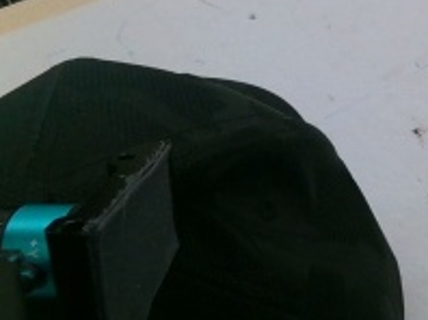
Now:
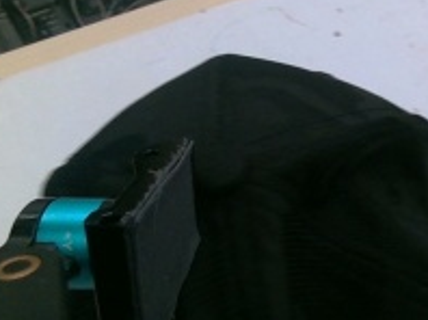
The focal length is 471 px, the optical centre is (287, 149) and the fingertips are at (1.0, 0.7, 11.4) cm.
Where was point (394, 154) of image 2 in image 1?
[262, 166]
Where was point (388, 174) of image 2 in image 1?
[257, 187]
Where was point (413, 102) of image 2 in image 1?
[329, 89]
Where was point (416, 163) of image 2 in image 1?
[292, 172]
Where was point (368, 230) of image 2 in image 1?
[230, 252]
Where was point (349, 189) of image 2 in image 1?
[202, 211]
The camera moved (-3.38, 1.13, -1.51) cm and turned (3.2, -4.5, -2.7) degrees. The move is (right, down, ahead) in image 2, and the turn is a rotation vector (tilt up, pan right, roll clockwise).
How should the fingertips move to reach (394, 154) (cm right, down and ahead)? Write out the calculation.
Match in image 1: (262, 166)
Lens distortion: small
Corrected for the turn = (262, 166) rotated by (-3.2, 4.5, 2.7) degrees = (298, 192)
Shift in x = 298 − 394 = -96 px
Pixels from centre = 298 − 287 = 11 px
Depth = (focal length × move right − pixels from centre × move ahead) ÷ shift = (471 × (-3.38) − 11 × (-1.51)) ÷ (-96) = (-1591.98 − (-16.61)) ÷ (-96) = -1575.37 ÷ (-96) = 16.4 cm
Right of the camera = (x − centre x) × depth ÷ focal length = (394 − 287) × 16.4 ÷ 471 = 3.7 cm
Down from the camera = (y − centre y) × depth ÷ focal length = (154 − 149) × 16.4 ÷ 471 = 0.2 cm
Offset = (right, down, depth) − fingertips = (3.7, 0.2, 16.4) − (1.0, 0.7, 11.4) = (2.7, -0.5, 5.0) cm
Between the fingers? no
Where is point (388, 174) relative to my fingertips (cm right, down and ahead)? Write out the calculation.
Match in image 1: (257, 187)
Lens distortion: small
Corrected for the turn = (257, 187) rotated by (-3.2, 4.5, 2.7) degrees = (292, 213)
Shift in x = 292 − 388 = -96 px
Pixels from centre = 292 − 287 = 5 px
Depth = (focal length × move right − pixels from centre × move ahead) ÷ shift = (471 × (-3.38) − 5 × (-1.51)) ÷ (-96) = (-1591.98 − (-7.55)) ÷ (-96) = -1584.43 ÷ (-96) = 16.5 cm
Right of the camera = (x − centre x) × depth ÷ focal length = (388 − 287) × 16.5 ÷ 471 = 3.5 cm
Down from the camera = (y − centre y) × depth ÷ focal length = (174 − 149) × 16.5 ÷ 471 = 0.9 cm
Offset = (right, down, depth) − fingertips = (3.5, 0.9, 16.5) − (1.0, 0.7, 11.4) = (2.5, 0.2, 5.1) cm
Between the fingers? no
